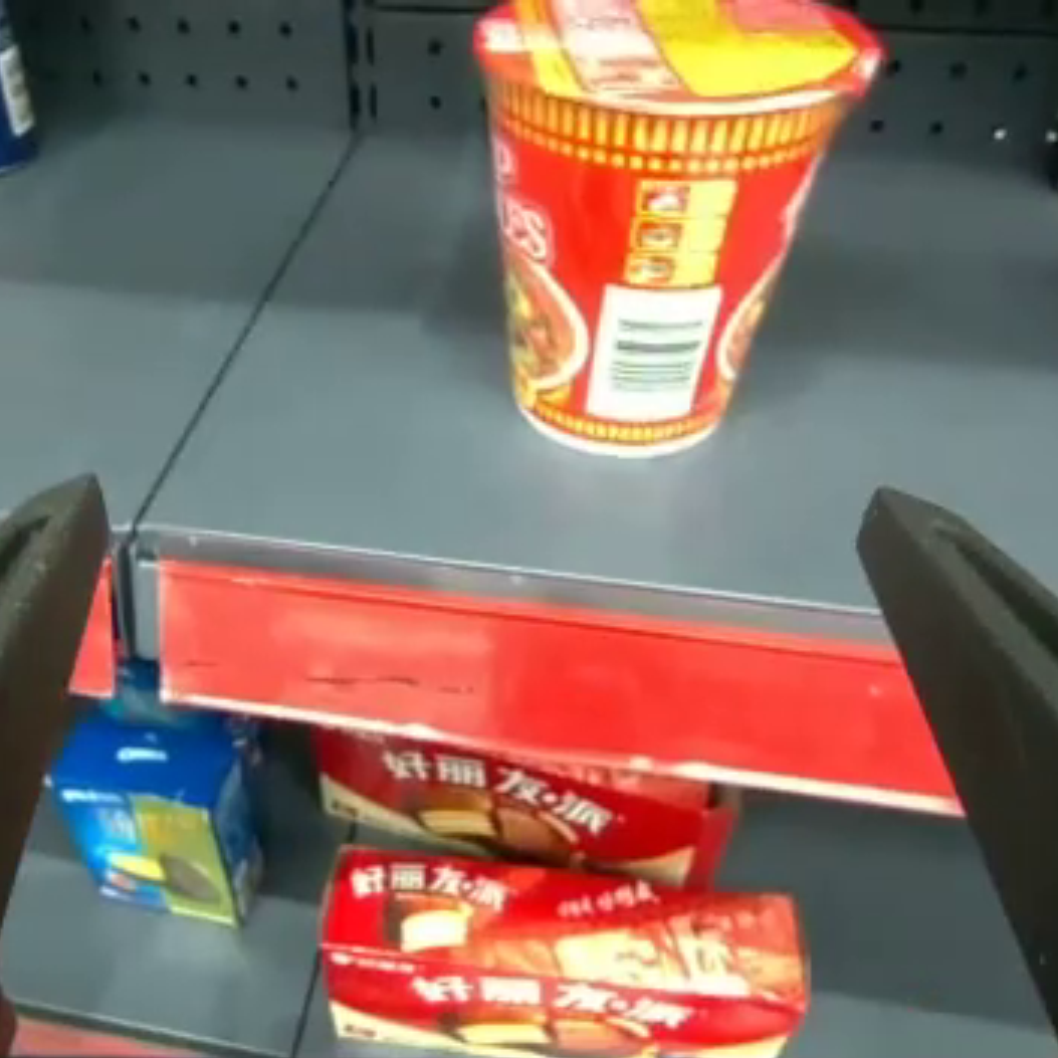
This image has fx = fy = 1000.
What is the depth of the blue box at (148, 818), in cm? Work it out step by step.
Physical size ≈ 11.1 cm
Edges: (61, 808), (255, 832)
Size in pixels = √((255 − 61)² + (832 − 808)²) = 195 px
Distance from the camera = focal length × physical size / size in pixels = 1000 × 11.1 / 195 = 56.9 cm
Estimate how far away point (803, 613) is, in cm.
25.1
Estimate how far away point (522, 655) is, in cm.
25.9
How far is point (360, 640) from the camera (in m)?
0.266
